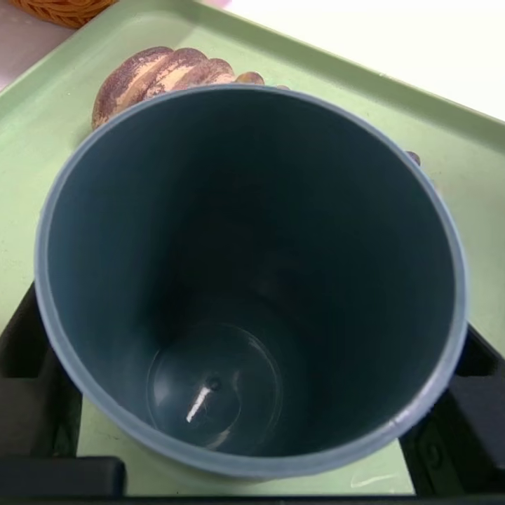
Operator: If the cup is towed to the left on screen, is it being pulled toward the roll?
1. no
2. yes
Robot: 2. yes
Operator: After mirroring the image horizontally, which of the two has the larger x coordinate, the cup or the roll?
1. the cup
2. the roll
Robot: 2. the roll
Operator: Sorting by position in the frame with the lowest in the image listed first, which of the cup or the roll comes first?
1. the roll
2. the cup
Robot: 2. the cup
